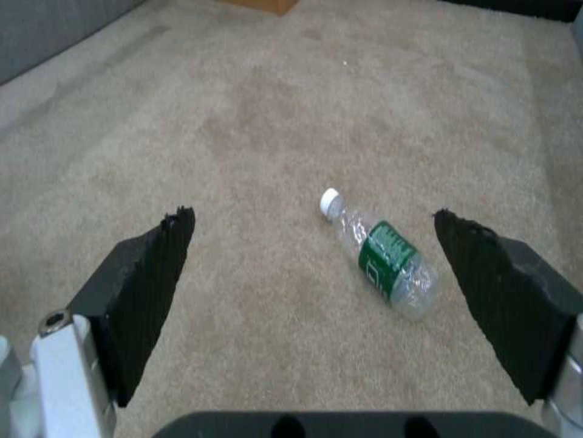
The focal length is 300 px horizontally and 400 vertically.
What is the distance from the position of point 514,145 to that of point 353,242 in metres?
0.409

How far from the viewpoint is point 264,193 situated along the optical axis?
491 mm

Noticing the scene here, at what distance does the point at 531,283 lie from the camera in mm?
80

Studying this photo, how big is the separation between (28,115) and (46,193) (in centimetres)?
22.7

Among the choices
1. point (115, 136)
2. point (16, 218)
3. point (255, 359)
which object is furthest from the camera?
point (115, 136)

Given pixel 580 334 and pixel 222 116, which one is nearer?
pixel 580 334

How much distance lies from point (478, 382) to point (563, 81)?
68.5 centimetres

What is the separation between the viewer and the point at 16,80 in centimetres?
68.7

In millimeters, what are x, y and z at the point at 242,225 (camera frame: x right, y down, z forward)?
(-75, 6, 453)

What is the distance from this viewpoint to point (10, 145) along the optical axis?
559 mm

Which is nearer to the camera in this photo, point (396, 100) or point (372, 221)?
point (372, 221)

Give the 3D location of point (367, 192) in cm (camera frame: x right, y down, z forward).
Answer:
(12.5, -3.4, 49.1)

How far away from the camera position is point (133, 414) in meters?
0.311

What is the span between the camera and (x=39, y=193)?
1.601ft

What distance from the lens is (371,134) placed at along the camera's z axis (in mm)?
579

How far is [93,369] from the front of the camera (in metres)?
0.067

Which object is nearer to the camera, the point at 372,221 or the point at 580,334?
the point at 580,334

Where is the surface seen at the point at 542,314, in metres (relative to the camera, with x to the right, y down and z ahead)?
(0.066, 0.019, 0.077)

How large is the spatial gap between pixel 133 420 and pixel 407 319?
0.323 metres

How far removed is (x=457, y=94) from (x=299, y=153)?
1.301 ft

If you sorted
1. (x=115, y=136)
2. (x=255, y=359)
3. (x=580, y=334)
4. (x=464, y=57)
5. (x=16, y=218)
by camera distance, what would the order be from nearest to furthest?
(x=580, y=334) < (x=255, y=359) < (x=16, y=218) < (x=115, y=136) < (x=464, y=57)

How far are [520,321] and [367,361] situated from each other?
279 mm

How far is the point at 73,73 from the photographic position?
0.709 meters
